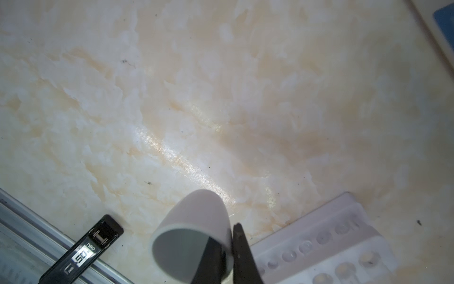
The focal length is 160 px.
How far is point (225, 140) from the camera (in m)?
0.176
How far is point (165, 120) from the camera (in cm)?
17.8
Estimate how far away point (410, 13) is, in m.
0.139
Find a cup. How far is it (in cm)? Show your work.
Location: (196, 221)
Endpoints: (151, 241), (231, 232)
Apparent size = sqrt((231 - 151)**2 + (241 - 232)**2) = 81 px
True size ~ 4.0 cm
Distance from the camera = focal length * true size / apparent size = 160 * 4.0 / 81 = 7.9 cm
